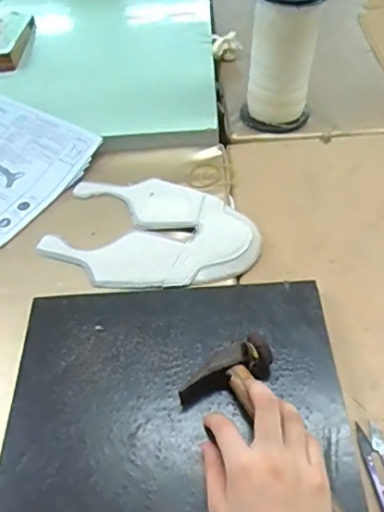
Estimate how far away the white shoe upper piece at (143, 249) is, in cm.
63.6
